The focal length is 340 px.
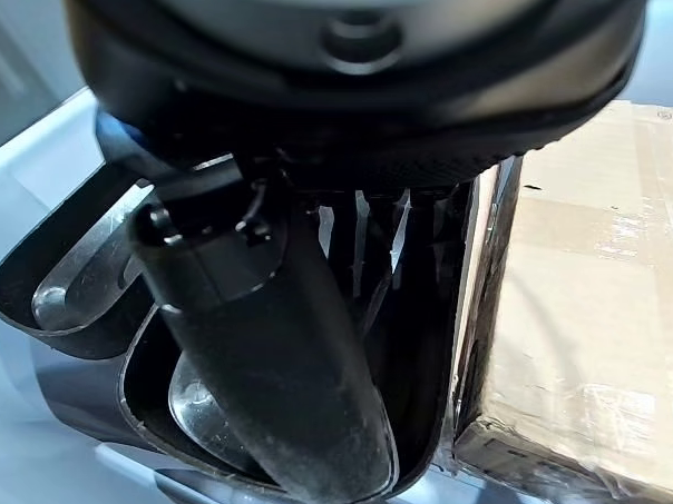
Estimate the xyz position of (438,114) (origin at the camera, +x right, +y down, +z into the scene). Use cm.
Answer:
(1.4, -1.9, 4.8)

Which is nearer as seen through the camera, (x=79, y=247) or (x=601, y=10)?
(x=601, y=10)

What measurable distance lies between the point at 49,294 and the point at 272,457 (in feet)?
0.79

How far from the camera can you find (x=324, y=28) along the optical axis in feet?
0.14

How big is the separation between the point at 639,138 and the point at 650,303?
0.392 feet

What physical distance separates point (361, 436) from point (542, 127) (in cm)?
7.4

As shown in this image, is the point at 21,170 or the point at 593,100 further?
the point at 21,170

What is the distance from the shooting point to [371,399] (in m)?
0.08

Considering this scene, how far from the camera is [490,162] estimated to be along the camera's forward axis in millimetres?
62

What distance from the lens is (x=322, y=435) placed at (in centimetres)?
7.4

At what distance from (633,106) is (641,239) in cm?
11.5

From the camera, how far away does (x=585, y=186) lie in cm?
18.7

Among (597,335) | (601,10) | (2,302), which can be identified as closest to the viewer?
(601,10)

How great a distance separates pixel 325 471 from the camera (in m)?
0.08

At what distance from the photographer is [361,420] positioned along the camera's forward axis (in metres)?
0.08

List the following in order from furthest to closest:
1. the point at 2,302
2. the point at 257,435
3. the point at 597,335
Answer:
the point at 2,302, the point at 597,335, the point at 257,435

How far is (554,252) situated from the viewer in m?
0.16

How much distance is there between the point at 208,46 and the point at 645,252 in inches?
7.88

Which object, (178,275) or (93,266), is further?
(93,266)

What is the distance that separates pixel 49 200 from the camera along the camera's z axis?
25.1 centimetres

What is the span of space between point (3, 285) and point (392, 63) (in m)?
0.29

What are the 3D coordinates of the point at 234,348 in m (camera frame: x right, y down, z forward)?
(-0.019, 0.018, 0.060)

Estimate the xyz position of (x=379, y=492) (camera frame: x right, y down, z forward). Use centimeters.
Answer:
(1.2, 6.9, 9.2)
